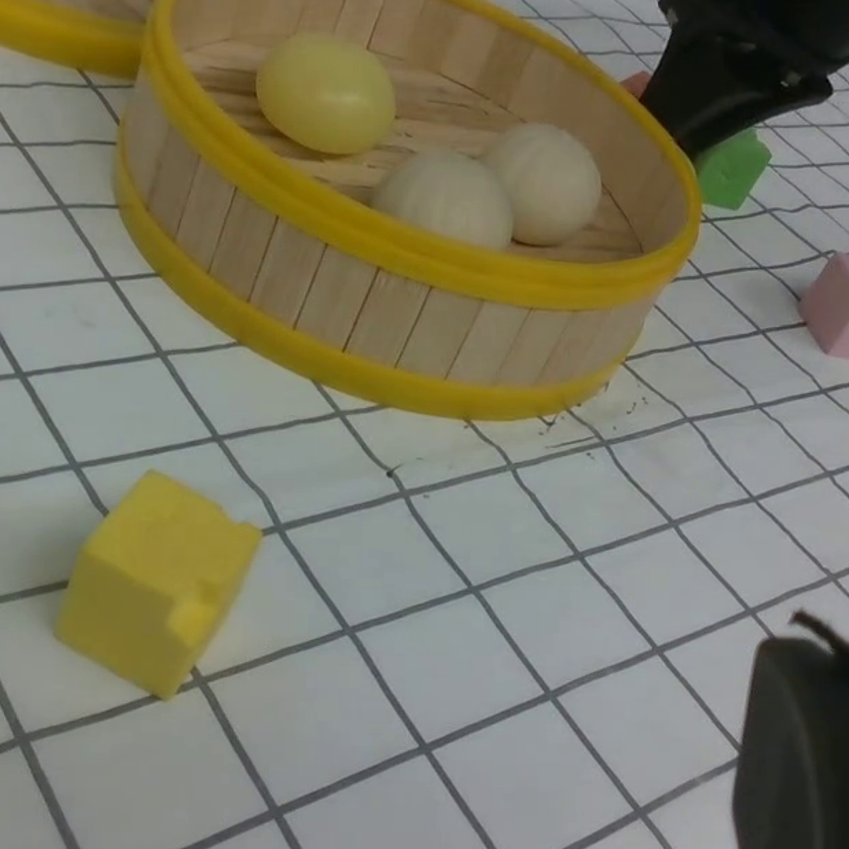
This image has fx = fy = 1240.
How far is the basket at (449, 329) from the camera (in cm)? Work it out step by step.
True span ≈ 19.6 cm
Edge pixels: (135, 87), (658, 292)
Span in the image = √((658 - 135)² + (292 - 87)²) = 562 px
Distance = focal length · true span / span in the image = 1240 · 19.6 / 562 = 43.2 cm
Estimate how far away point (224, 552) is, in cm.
30.7
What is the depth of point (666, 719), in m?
0.362
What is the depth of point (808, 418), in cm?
51.1
